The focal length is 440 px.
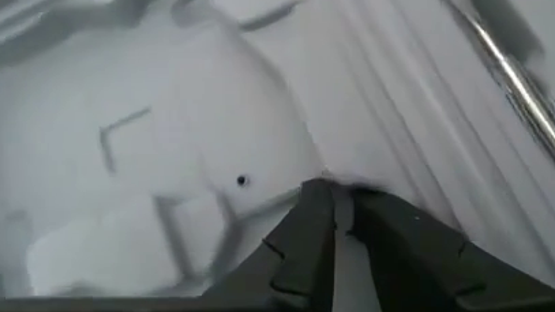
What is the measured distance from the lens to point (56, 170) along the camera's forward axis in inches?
5.32

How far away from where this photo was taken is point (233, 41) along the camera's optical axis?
0.130 meters

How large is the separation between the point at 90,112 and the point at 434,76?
0.100 metres

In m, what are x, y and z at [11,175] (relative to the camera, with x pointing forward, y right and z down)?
(0.139, -0.079, 0.005)

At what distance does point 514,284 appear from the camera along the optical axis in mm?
59

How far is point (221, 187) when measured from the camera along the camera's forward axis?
121 mm

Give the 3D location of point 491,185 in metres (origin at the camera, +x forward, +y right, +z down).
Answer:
(0.095, 0.047, 0.007)

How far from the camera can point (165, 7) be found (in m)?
0.138

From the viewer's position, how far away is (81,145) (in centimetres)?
13.5

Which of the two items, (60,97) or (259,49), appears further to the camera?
(60,97)

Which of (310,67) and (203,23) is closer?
(310,67)

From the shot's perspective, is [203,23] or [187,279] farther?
[203,23]

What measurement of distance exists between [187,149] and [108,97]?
3.2 centimetres

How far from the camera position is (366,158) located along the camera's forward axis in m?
0.106

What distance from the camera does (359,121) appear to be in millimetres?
108

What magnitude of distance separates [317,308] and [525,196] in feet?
0.191

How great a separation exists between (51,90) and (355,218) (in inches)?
4.05
